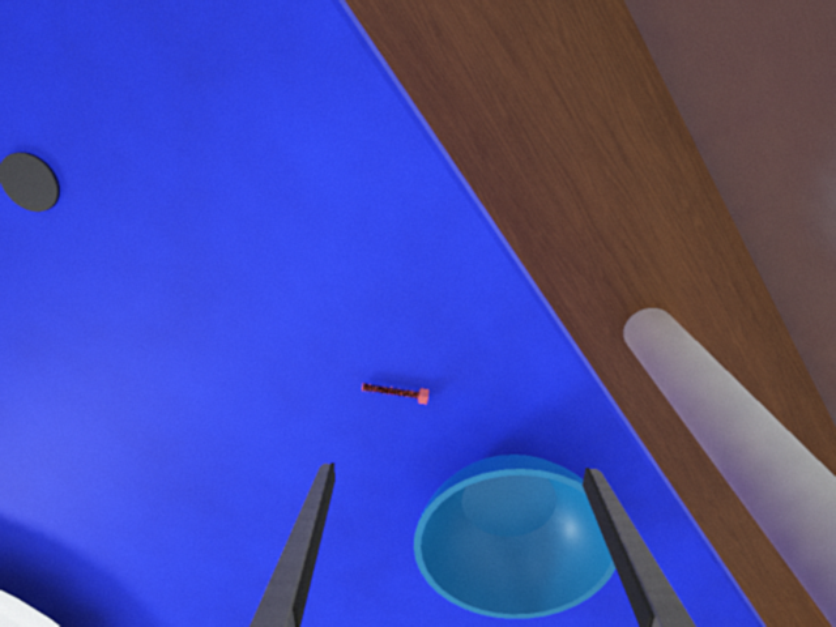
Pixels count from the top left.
**Question:** How far apart sideways are the gripper tips and the bowl at (512, 540), and in what direction? In inches, please. Reply in plain English.
**Answer:** Probably 1.4in to the right.

**Question:** Does the bolt at (401, 392) lie closer than 6.6in to the tips of the claw?
**Answer:** Yes

**Question:** For the TCP to reach the coin at (29, 182), what translation is needed in the TCP frame? In inches, please. Reply in plain English.
**Answer:** Looks like 6.2in to the left, 2.4in up and 3.4in forward.

**Question:** How far do the arm's fingertips sit from the surface at (28, 622)? In inches, please. Reply in plain English.
**Answer:** About 12.1in from the surface at (28, 622).

**Question:** I'm teleoperating. How do I nudge the gripper in its own frame to get to the surface at (165, 591)? In inches, please. Reply in plain English.
**Answer:** 6.1in to the left, 6.5in down and 3.5in forward to reach the surface at (165, 591).

**Question:** camera to the bowl at (512, 540) distance pls
In inches, please. Reply in plain English.
**Answer:** Its depth is about 9.4in.

**Question:** Distance of the surface at (238, 294) from the gripper fingertips? In inches, please. Reply in plain English.
**Answer:** The fingertips are 4.8in from the surface at (238, 294).

